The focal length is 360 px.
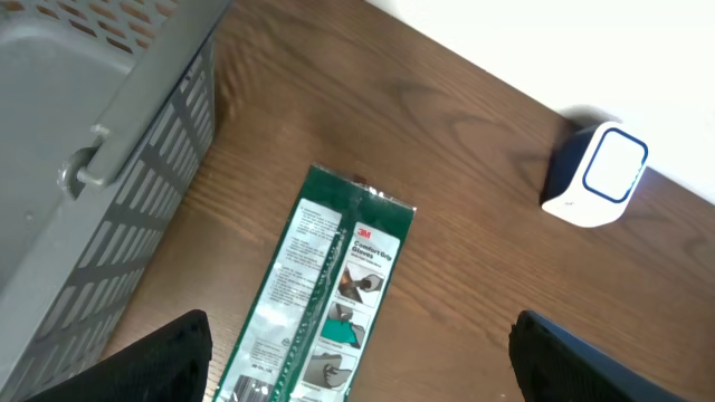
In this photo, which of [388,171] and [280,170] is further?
[388,171]

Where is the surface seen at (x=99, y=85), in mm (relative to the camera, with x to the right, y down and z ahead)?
(-266, -119, 369)

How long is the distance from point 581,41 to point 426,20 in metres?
0.193

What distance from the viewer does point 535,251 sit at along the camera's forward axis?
19.73 inches

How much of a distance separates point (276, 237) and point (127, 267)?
169 mm

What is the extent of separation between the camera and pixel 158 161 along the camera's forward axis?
0.225 meters

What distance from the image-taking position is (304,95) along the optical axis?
1.488 ft

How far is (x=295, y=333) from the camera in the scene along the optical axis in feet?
1.289

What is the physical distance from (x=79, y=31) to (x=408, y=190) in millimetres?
390

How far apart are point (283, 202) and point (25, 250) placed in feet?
0.805

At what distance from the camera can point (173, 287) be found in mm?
383

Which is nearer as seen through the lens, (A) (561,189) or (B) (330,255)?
(B) (330,255)

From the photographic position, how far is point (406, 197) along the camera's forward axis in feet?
1.528

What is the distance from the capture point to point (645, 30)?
38.3 cm

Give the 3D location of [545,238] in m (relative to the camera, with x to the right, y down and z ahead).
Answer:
(0.262, 0.052, 0.509)

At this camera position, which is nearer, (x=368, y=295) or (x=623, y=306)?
(x=368, y=295)

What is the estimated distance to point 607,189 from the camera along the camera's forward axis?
46.4cm

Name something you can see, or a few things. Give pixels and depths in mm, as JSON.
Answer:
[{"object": "basket", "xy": [101, 133], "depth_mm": 135}]
